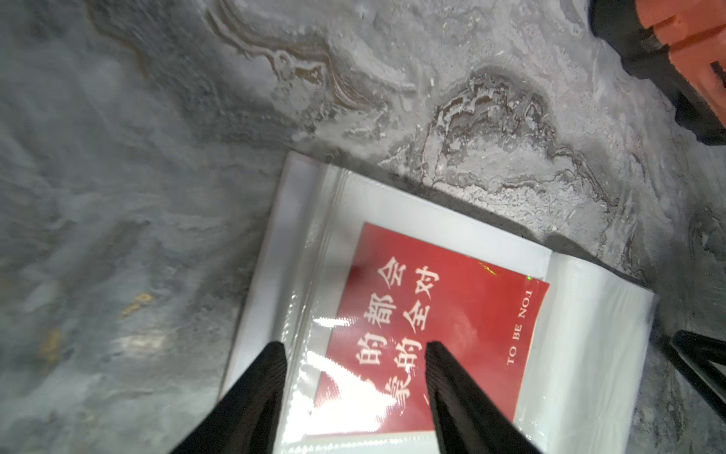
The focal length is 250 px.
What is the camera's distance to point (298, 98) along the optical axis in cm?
11.9

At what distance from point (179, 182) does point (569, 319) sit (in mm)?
249

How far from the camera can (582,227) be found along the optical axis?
217mm

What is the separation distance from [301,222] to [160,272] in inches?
2.30

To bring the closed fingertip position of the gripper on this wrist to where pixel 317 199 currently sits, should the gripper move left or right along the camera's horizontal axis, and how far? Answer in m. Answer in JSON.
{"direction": "left", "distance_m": 0.020}

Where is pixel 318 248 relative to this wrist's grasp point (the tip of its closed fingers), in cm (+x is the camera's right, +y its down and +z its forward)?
(-1.9, -3.6, 2.6)

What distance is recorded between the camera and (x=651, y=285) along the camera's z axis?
0.275 m

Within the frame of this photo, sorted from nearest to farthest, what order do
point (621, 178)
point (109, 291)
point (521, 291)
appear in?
point (109, 291)
point (521, 291)
point (621, 178)

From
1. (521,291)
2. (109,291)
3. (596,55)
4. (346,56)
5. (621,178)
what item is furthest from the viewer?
(621,178)

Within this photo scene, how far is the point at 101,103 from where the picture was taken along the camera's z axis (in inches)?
3.63

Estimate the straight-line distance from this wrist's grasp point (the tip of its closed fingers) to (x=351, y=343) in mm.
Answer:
30

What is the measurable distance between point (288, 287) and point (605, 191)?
0.283 m

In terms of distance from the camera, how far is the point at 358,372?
4.93 inches

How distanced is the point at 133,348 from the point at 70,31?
0.109 metres

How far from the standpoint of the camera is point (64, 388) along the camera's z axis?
90 millimetres

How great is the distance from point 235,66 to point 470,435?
143 millimetres

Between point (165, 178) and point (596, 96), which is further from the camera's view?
point (596, 96)

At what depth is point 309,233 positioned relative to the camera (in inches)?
4.84

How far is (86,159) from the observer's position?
91 millimetres

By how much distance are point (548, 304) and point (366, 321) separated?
139 millimetres

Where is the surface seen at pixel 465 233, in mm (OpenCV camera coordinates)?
(64, 10, 151)

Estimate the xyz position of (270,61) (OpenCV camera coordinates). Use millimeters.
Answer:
(-39, -65, 114)

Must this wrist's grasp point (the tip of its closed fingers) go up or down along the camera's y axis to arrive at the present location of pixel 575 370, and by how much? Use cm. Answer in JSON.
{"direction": "down", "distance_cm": 5.5}

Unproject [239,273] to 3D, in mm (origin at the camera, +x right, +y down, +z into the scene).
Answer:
(-52, 24, 112)

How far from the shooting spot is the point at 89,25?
0.090 metres

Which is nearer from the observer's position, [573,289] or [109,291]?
[109,291]

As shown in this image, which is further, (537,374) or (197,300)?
(537,374)
